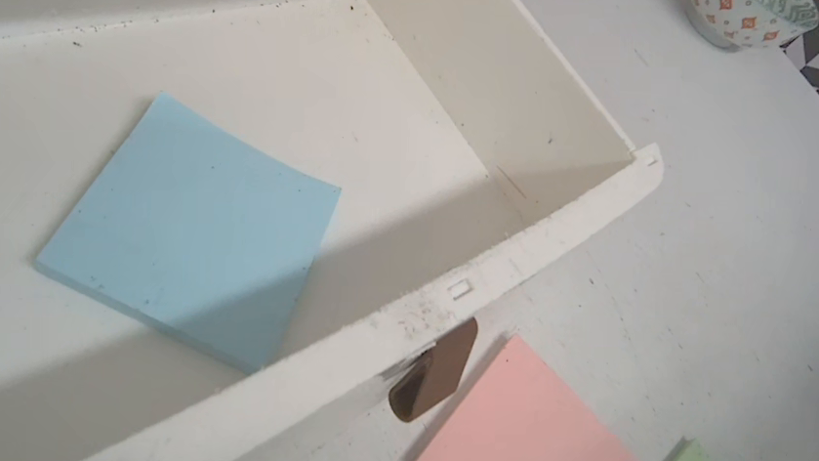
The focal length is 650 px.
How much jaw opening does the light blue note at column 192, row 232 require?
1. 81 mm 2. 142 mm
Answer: 1
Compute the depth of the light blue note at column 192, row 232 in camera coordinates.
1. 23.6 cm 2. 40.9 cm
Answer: 1
